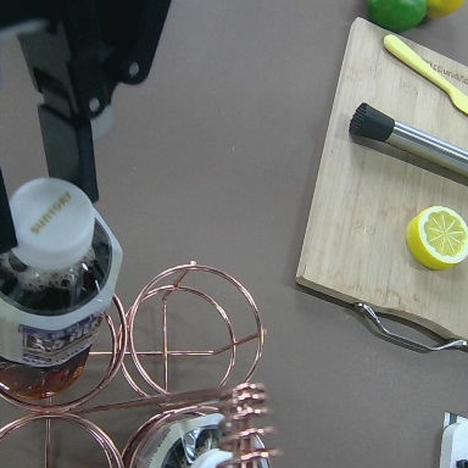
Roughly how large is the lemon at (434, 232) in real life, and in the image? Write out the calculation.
Physical span ≈ 5.8 cm
Edges: (421, 212), (456, 264)
Span in the image = √((456 − 421)² + (264 − 212)²) = 63 px
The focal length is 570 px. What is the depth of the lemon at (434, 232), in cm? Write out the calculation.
Distance = focal length × physical span ÷ span in the image = 570 × 5.8 ÷ 63 = 52.5 cm
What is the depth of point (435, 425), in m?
0.51
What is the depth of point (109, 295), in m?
0.28
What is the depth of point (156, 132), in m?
0.53
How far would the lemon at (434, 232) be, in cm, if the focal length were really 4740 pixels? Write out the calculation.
Distance = focal length × physical span ÷ span in the image = 4740 × 5.8 ÷ 63 = 436.4 cm
